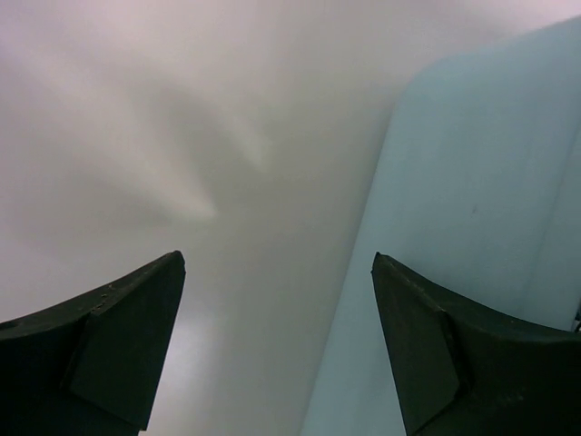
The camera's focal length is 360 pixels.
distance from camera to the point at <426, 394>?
The camera is 0.094 m from the point at <426, 394>.
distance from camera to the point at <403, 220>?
The camera is 0.157 m from the point at <403, 220>.
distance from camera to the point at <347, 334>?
The camera is 0.190 m from the point at <347, 334>.
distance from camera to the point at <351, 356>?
The camera is 0.182 m from the point at <351, 356>.
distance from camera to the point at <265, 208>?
The camera is 0.181 m from the point at <265, 208>.
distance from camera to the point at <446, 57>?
The camera is 0.191 m from the point at <446, 57>.
